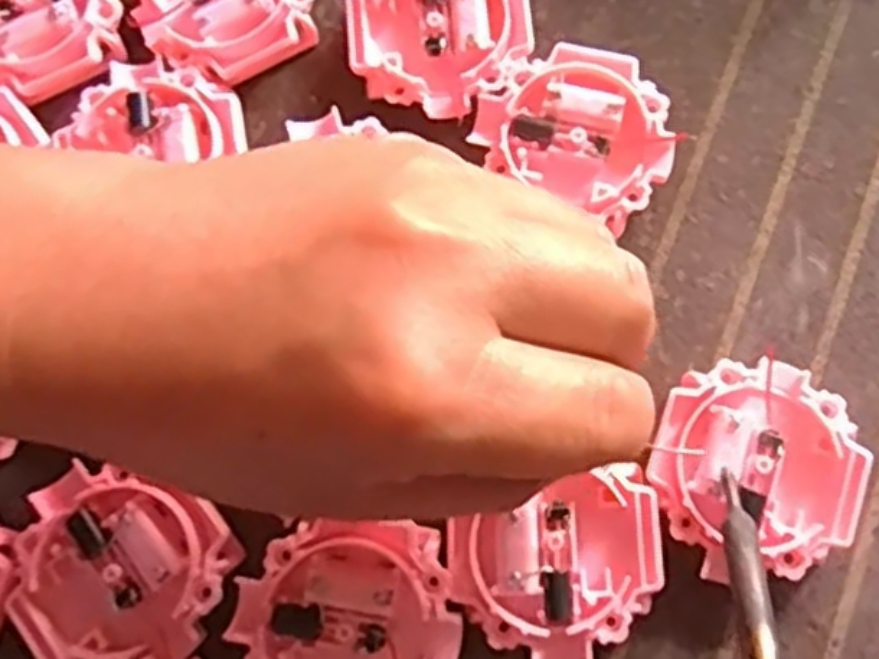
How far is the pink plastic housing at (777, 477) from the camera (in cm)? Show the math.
Endpoints: (645, 469), (871, 469)
Real span ~ 5.8 cm
Apparent span = 871 - 645 = 226 px
Focal length ~ 940 px
Distance from the camera = focal length * real span / apparent span = 940 * 5.8 / 226 = 24.1 cm
